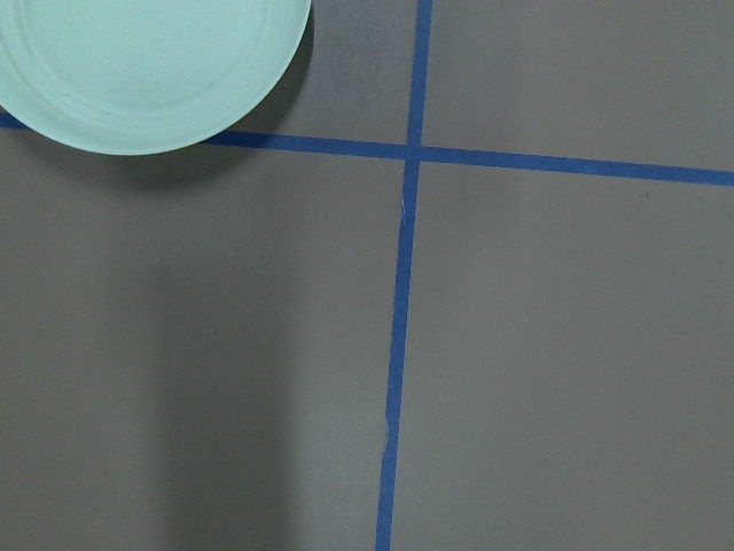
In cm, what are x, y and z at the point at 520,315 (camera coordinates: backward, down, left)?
(-36.7, 2.9, -10.6)

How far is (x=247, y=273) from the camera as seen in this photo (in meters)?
0.359

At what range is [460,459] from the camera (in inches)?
14.44

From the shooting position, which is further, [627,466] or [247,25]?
[627,466]

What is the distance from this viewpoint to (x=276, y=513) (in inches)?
14.27

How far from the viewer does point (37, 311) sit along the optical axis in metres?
0.354

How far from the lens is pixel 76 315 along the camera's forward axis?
1.164 ft

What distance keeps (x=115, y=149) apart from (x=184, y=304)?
107 millimetres

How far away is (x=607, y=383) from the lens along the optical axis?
37.0 cm

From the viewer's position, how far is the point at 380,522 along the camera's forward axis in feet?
1.197

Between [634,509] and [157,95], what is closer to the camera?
[157,95]

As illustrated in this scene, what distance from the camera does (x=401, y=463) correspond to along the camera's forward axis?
0.365 meters

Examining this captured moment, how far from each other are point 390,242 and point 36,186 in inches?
9.45

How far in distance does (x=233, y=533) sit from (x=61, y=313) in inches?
7.43

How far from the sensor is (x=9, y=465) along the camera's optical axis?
0.355 m

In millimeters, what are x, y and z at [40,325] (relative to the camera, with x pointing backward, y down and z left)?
(-354, 35, 219)

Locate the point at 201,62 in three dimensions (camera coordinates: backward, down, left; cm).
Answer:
(-34.8, -13.9, 10.9)

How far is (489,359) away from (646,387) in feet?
0.372

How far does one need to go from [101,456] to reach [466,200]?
30.3 cm

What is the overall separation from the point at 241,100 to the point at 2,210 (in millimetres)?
177
